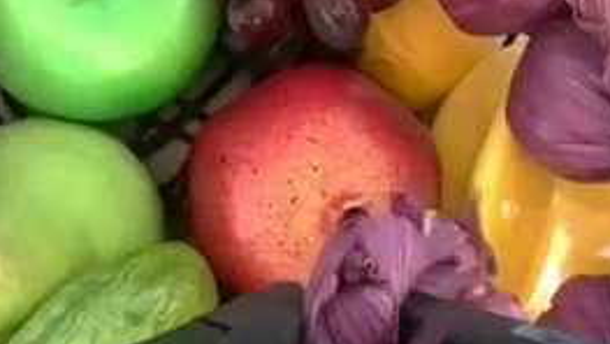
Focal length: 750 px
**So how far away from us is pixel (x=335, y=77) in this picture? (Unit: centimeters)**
22.0

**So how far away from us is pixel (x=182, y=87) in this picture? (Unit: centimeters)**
22.7

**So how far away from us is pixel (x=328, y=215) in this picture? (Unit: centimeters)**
20.3

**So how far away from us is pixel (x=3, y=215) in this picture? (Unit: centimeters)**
18.8

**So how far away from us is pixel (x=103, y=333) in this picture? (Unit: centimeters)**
17.4

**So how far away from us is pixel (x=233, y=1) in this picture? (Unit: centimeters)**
21.4

